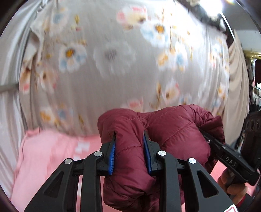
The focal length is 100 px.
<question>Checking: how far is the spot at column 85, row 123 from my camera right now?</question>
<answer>Roughly 59 cm</answer>
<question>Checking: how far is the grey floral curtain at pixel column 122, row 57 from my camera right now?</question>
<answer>Roughly 48 cm</answer>
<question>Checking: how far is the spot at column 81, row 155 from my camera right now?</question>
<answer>Roughly 47 cm</answer>
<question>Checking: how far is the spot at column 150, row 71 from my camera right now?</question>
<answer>Roughly 55 cm</answer>
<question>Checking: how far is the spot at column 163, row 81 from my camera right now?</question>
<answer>Roughly 61 cm</answer>
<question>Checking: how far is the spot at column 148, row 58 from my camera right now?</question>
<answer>Roughly 52 cm</answer>
